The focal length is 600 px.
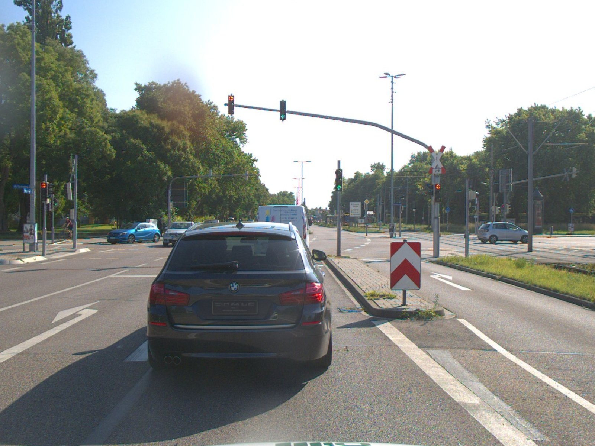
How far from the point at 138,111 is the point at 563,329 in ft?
211

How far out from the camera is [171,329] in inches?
205

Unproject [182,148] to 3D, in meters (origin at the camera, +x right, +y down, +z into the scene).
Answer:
(-11.31, -7.00, 58.56)

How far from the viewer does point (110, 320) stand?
9.14m

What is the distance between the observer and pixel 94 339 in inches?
301

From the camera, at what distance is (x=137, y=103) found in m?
67.2

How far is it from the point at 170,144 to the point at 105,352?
52634mm

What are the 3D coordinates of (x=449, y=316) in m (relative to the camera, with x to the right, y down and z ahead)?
(2.38, 1.39, 9.44)

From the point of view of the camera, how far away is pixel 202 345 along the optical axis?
5.21 metres

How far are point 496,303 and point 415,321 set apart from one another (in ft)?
8.23

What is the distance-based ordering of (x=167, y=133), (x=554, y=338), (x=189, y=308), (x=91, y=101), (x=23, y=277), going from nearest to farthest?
(x=189, y=308)
(x=554, y=338)
(x=23, y=277)
(x=91, y=101)
(x=167, y=133)

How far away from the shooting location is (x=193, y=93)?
220ft

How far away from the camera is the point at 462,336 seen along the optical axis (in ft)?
26.2

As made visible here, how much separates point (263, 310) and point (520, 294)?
9182mm

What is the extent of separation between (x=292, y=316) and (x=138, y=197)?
54855 millimetres

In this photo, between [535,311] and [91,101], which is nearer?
[535,311]

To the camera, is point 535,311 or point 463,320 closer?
point 463,320

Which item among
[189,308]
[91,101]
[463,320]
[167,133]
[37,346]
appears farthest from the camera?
[167,133]

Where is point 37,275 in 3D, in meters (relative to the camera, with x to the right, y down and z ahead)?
(-7.70, 1.47, 17.69)

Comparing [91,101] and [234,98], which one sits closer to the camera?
[234,98]

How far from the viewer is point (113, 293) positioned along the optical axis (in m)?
12.6

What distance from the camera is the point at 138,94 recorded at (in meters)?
66.2

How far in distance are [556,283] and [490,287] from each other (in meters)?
1.46
